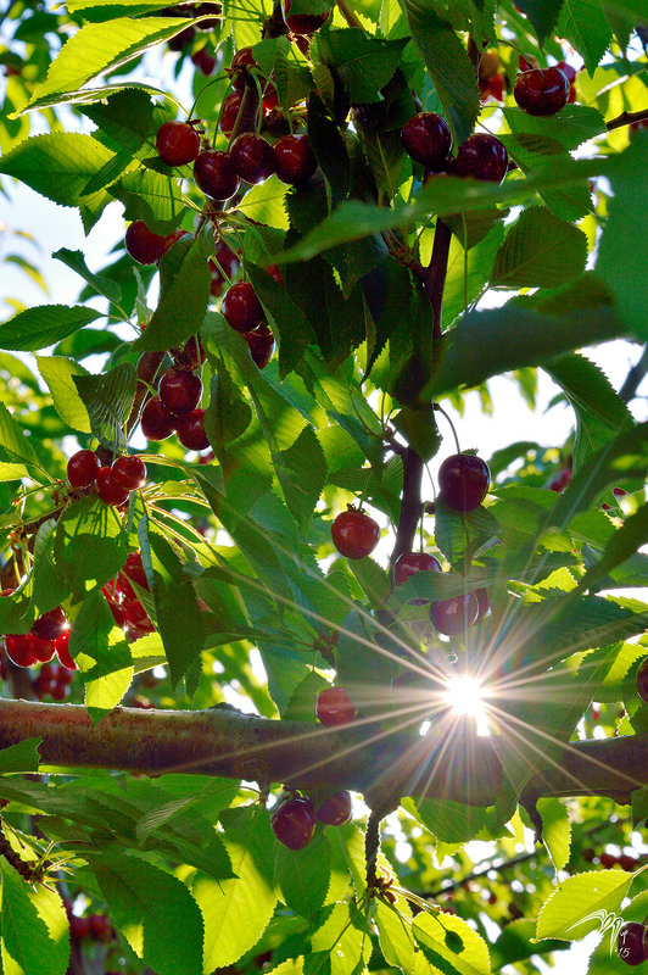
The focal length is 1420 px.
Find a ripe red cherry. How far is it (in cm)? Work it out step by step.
Location: (426, 139)
Opposite edges: (419, 112), (436, 170)
Size in pixels = sqrt((436 - 419)^2 + (170 - 112)^2) = 60 px
Real size: about 2.3 cm
Distance from the camera = focal length * real size / size in pixels = 1420 * 2.3 / 60 = 54.4 cm
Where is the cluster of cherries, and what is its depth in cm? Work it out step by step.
Location: (458, 497)
Opposite edges: (439, 631), (446, 458)
Size in pixels = sqrt((446 - 439)^2 + (631 - 458)^2) = 173 px
Real size: about 7.5 cm
Distance from the camera = focal length * real size / size in pixels = 1420 * 7.5 / 173 = 61.6 cm
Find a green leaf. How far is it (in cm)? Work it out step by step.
Location: (101, 53)
Opposite edges: (27, 105), (190, 20)
Size in pixels = sqrt((190 - 27)^2 + (105 - 20)^2) = 184 px
Real size: about 7.6 cm
Distance from the camera = focal length * real size / size in pixels = 1420 * 7.6 / 184 = 58.7 cm
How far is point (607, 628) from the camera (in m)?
0.536
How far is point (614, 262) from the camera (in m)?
0.325
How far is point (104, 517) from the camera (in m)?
0.692
